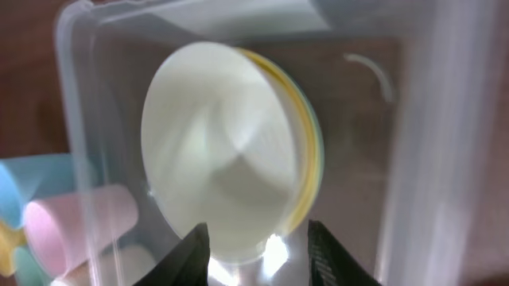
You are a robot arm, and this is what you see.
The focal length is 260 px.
What translation of the gripper, in its own frame, lands the fingertips on the container at (406, 145)? Answer in a sentence.
The arm brings its fingertips to the container at (406, 145) by translating the gripper 95 millimeters right, 3 millimeters up and 72 millimeters forward.
If the end effector travels 180 millimeters straight along where it's pointed, does it stop short of the pink cup at (56, 231)? Reply YES or NO.
NO.
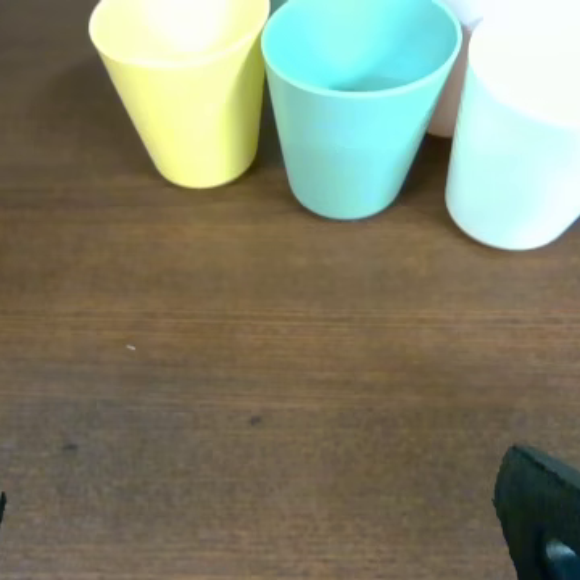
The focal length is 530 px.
What translation of the gripper, in its own frame, lands the fingertips on the blue cup at (360, 53)? Answer in a sentence.
The arm brings its fingertips to the blue cup at (360, 53) by translating the gripper 50 millimeters right, 65 millimeters up and 199 millimeters forward.
If the end effector travels 100 millimeters straight along where it's pointed, does it stop short of the yellow cup at (178, 45)? Reply YES or NO.
YES.
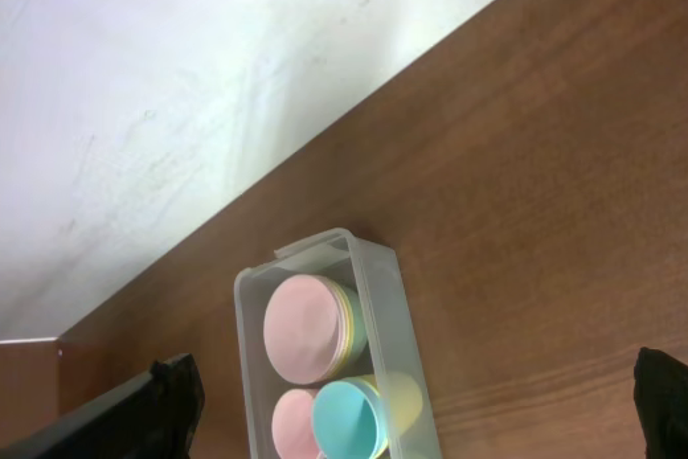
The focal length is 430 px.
What translation of the gripper, in its own frame, lands the fingertips on the pink cup at (295, 437)? Answer in a sentence.
The arm brings its fingertips to the pink cup at (295, 437) by translating the gripper 118 millimeters left, 319 millimeters down and 237 millimeters forward.
If the end effector travels 700 millimeters straight along where it's pointed, does it stop short of the container at (334, 254)? Reply YES or NO.
NO.
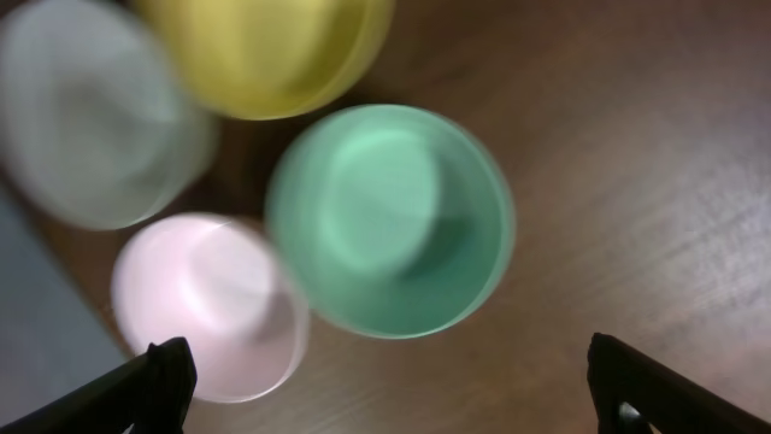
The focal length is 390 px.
What translation of the gripper, in its own frame, lands the fingertips on the yellow cup at (269, 56)? Answer in a sentence.
The arm brings its fingertips to the yellow cup at (269, 56) by translating the gripper 67 millimeters left, 62 millimeters up and 171 millimeters forward.
If the end effector travels 86 millimeters straight along where it's pointed, does it stop short of the teal cup at (392, 224)? Reply YES or NO.
YES.
